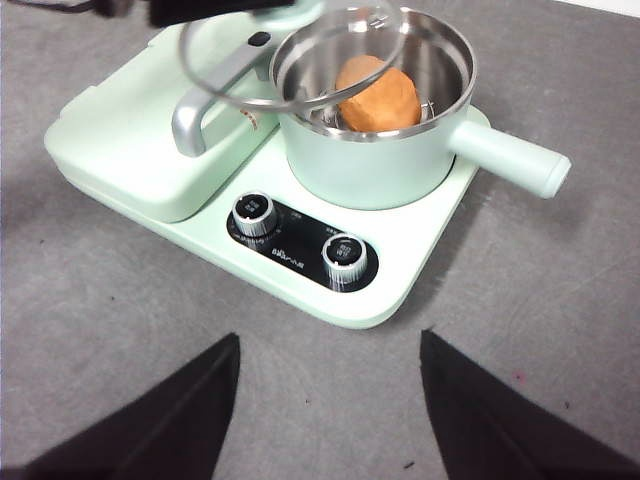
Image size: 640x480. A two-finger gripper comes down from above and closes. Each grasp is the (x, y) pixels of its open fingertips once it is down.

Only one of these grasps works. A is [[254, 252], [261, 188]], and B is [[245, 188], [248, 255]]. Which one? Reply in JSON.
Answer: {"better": "B", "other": "blocked"}

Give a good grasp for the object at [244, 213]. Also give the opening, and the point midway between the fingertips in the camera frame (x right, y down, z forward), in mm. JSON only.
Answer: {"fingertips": [[224, 195], [294, 241]], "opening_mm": 80, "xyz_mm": [-58, -17, 372]}

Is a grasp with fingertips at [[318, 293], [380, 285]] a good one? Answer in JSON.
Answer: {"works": false, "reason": "slips"}

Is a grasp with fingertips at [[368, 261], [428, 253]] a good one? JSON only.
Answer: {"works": false, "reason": "finger_hits_object"}

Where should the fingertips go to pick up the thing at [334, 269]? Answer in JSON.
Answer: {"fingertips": [[309, 263], [381, 260]]}

